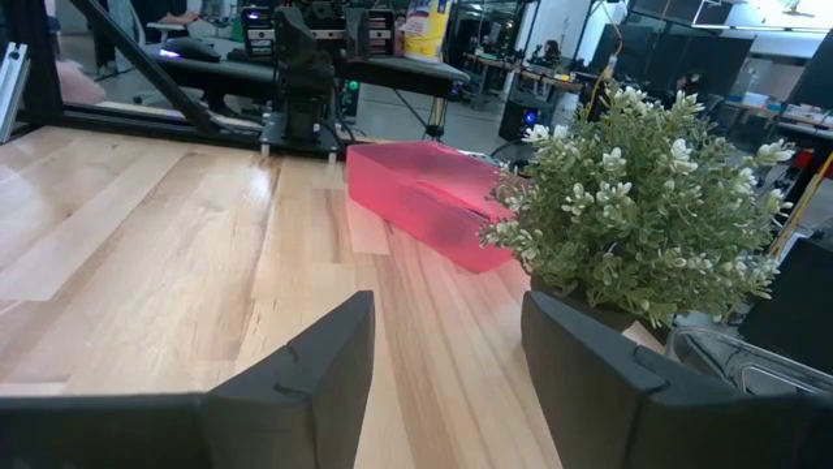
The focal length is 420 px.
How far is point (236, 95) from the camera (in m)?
1.009
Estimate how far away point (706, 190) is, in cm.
24.5
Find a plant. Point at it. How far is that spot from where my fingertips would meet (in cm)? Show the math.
Where the fingertips would meet: at (453, 309), depth: about 10.9 cm
Plant: at (641, 227), depth: about 23.2 cm
Ahead = object depth - fingertip depth = 23.2 - 10.9 = 12.3 cm
Right of the fingertips: about 11.6 cm
Down from the fingertips: about -2.4 cm
Total distance = sqrt(ahead^2 + right^2 + down^2) = sqrt(12.3^2 + 11.6^2 + (-2.4)^2) = 17.1 cm
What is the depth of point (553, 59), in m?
4.703
